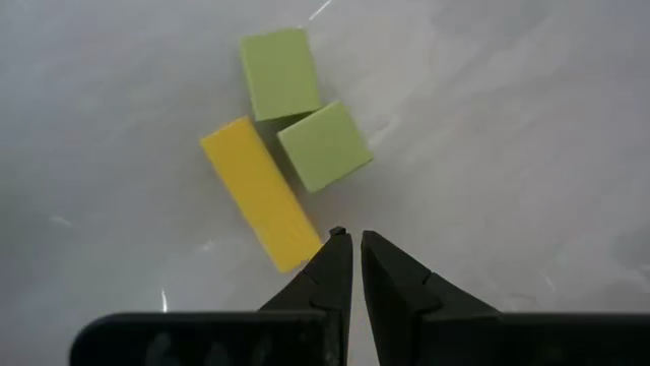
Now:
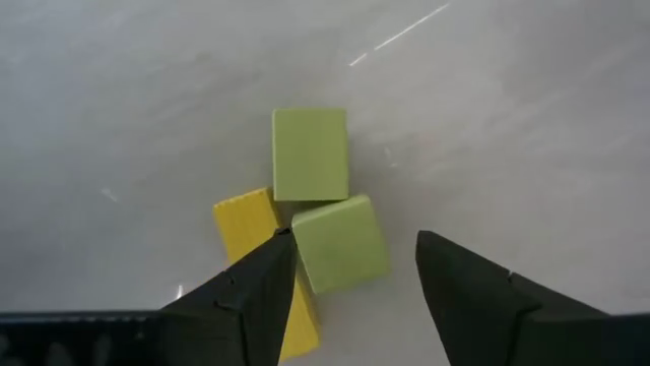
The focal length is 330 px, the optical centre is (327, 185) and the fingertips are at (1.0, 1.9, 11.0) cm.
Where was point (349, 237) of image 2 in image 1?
[330, 136]
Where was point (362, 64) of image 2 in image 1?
out of view
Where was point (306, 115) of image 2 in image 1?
[269, 38]
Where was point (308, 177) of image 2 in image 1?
[283, 94]
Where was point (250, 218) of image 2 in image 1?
[236, 143]
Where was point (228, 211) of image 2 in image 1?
[215, 142]
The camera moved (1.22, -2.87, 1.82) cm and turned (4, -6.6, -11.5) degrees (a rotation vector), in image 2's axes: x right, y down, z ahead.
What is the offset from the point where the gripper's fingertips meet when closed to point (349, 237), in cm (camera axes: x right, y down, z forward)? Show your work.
Same point in image 1: (330, 136)
Lens distortion: small
Without the rotation = (330, 136) rotated by (-4, 6.6, 11.5) degrees = (375, 164)
Parallax in y = 164 - 237 = -73 px
Pixels from centre = 164 - 185 = -21 px
Depth = (focal length · move down - pixels from centre · move ahead) / parallax = (330 · (-2.87) - (-21) · 1.82) / (-73) = (-947.1 - (-38.22)) / (-73) = -908.88 / (-73) = 12.5 cm
Right of the camera = (x - centre x) · depth / focal length = (349 - 327) · 12.5 / 330 = 0.8 cm
Down from the camera = (y - centre y) · depth / focal length = (237 - 185) · 12.5 / 330 = 2.0 cm
Offset = (right, down, depth) - fingertips = (0.8, 2.0, 12.5) - (1.0, 1.9, 11.0) = (-0.2, 0.1, 1.5) cm
Between the fingers? maybe
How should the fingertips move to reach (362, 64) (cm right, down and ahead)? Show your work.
Same point in image 1: out of view, so can't triangulate
Estimated depth ≈ 14.6 cm
Right of the camera = (x - centre x) · depth / focal length = (362 - 327) · 14.6 / 330 = 1.5 cm
Down from the camera = (y - centre y) · depth / focal length = (64 - 185) · 14.6 / 330 = -5.4 cm
Offset = (right, down, depth) - fingertips = (1.5, -5.4, 14.6) - (1.0, 1.9, 11.0) = (0.5, -7.3, 3.6) cm
Between the fingers? no
